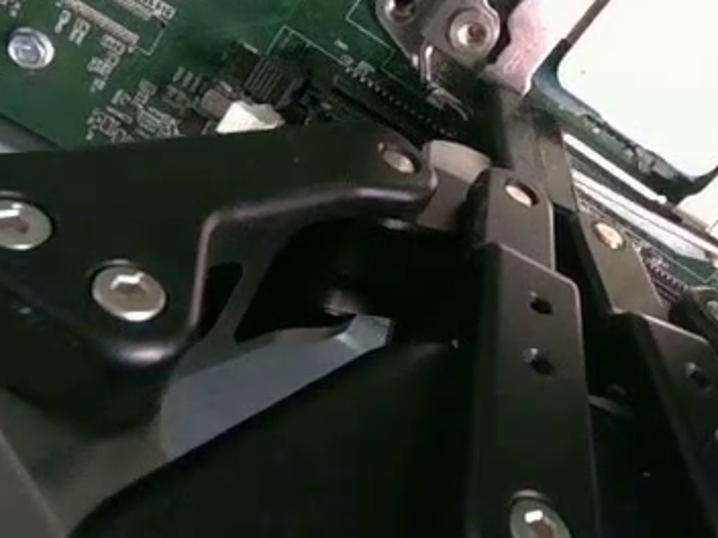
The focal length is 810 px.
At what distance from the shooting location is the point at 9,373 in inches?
2.87

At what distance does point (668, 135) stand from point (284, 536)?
114 mm

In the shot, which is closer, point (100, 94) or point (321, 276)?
point (321, 276)

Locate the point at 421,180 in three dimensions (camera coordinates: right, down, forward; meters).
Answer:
(0.009, -0.012, 0.111)

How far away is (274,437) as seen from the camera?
0.238 ft

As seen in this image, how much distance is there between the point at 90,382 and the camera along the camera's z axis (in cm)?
7.1

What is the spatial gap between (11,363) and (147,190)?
0.022 metres

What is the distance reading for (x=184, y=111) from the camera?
0.162 m

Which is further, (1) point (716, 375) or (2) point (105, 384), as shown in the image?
(1) point (716, 375)

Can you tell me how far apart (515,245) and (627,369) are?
0.071 ft

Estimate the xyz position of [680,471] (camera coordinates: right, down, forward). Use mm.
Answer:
(31, 20, 78)

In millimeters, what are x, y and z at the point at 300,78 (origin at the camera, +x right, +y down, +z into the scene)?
(-10, -33, 140)

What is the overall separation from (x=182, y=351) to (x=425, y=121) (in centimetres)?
9.8

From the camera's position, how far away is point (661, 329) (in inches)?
3.83

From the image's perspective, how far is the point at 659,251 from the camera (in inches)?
6.71

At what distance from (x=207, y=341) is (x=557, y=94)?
0.087 m

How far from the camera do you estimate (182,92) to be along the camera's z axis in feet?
0.525

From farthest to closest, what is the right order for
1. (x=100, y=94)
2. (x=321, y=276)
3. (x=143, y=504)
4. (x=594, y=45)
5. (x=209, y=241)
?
(x=100, y=94)
(x=594, y=45)
(x=321, y=276)
(x=209, y=241)
(x=143, y=504)

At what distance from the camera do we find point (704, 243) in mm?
166

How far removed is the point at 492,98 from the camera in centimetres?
14.5

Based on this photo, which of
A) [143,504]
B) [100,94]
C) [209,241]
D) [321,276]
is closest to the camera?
[143,504]

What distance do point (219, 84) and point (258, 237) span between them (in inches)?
2.87
